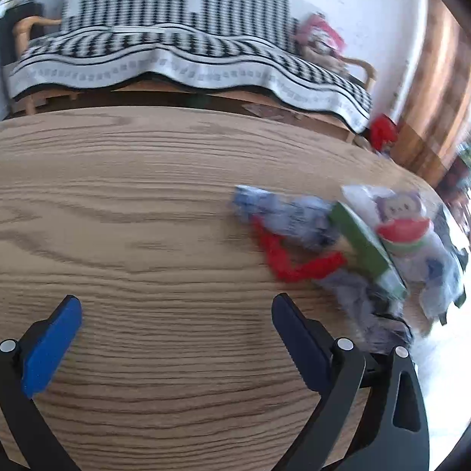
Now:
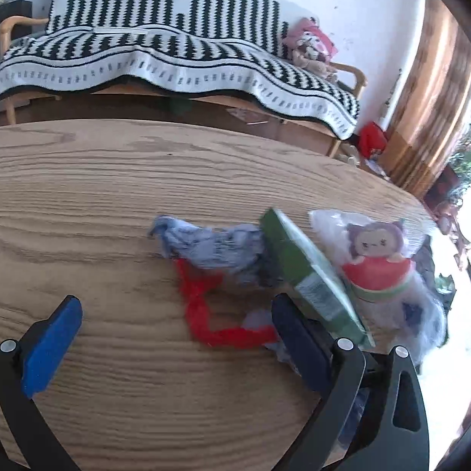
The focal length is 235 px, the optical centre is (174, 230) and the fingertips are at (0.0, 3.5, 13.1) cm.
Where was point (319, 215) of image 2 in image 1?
[350, 189]
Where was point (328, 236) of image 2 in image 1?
[361, 205]
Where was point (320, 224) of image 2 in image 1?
[354, 197]
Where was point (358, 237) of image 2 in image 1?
[385, 204]
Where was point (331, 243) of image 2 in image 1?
[364, 210]
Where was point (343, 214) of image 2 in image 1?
[371, 188]
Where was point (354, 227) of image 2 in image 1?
[381, 199]
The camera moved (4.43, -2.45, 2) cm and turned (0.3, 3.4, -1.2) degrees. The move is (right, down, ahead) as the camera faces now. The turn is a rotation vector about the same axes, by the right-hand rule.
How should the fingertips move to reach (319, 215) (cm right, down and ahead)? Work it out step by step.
Same point in image 1: (350, 189)
Lens distortion: too large to triangulate
Depth ≈ 18.7 cm
Right of the camera ≈ 13.3 cm
Down from the camera ≈ -1.4 cm
Offset = (right, down, depth) − fingertips = (13.3, -1.4, 18.7) − (0.0, 3.5, 13.1) = (13.3, -4.9, 5.6) cm
Would closing now pinch that exact spot? no
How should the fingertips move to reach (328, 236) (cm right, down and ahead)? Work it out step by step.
Same point in image 1: (361, 205)
Lens distortion: too large to triangulate
Depth ≈ 16.9 cm
Right of the camera ≈ 13.1 cm
Down from the camera ≈ 0.5 cm
Offset = (right, down, depth) − fingertips = (13.1, 0.5, 16.9) − (0.0, 3.5, 13.1) = (13.1, -3.0, 3.8) cm
Would closing now pinch that exact spot? no
